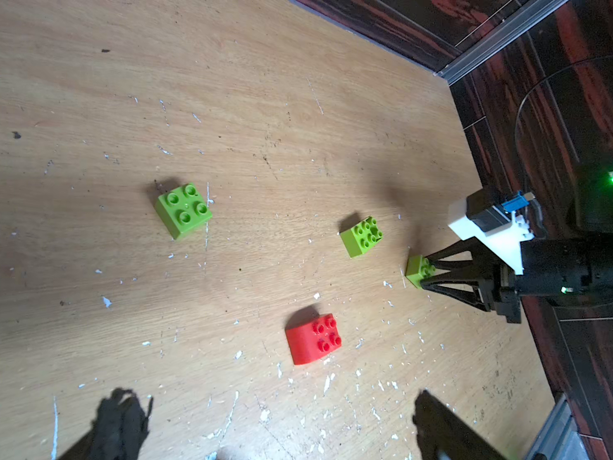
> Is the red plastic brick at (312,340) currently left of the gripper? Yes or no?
No.
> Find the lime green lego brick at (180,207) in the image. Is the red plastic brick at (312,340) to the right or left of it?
Right.
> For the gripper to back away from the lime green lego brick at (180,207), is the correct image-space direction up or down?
Down.
